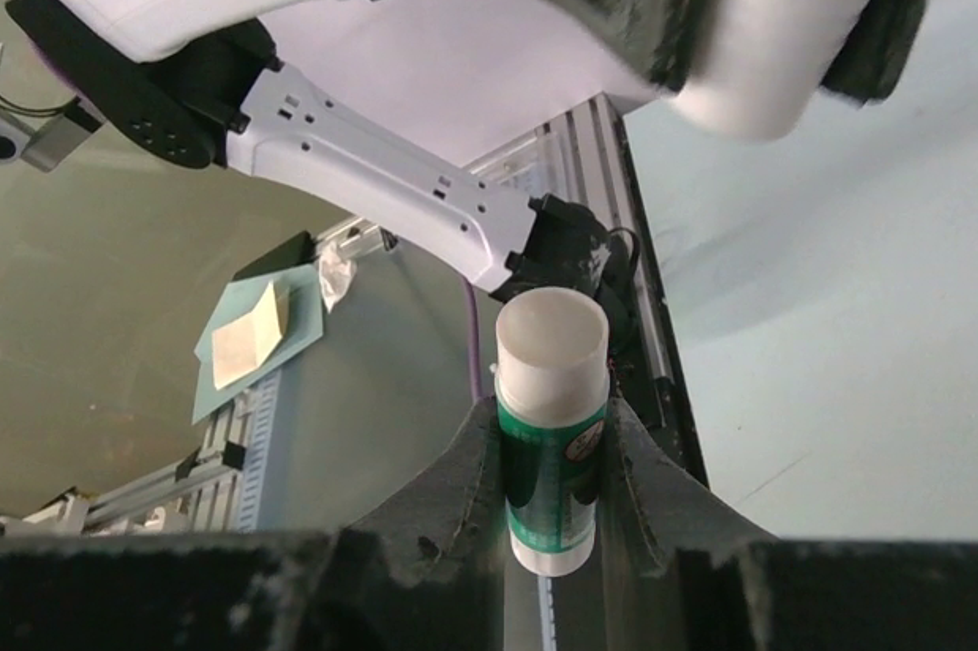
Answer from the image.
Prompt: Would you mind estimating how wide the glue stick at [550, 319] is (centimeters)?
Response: 1.7 cm

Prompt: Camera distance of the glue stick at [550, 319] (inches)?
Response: 4.2 in

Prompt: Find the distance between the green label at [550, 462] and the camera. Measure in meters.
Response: 0.118 m

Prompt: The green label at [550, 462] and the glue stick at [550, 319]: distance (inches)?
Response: 1.1 in

